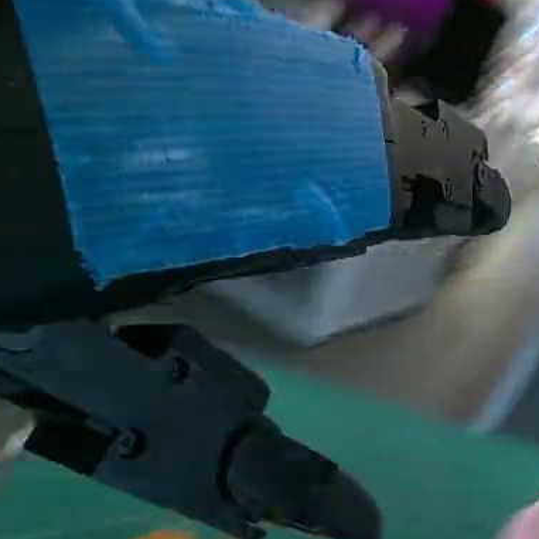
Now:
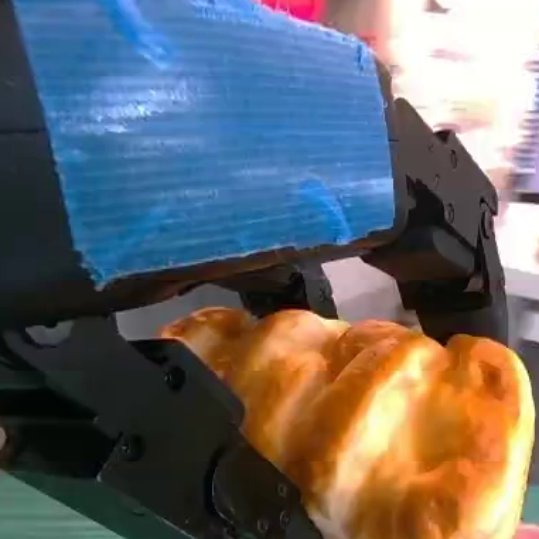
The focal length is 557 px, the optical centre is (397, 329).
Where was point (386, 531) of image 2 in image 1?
moved
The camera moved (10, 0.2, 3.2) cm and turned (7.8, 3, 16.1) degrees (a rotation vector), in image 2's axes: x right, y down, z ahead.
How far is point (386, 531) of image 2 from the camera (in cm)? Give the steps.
In image 1: it moved, so can't triangulate
Depth by eye ≈ 10.3 cm
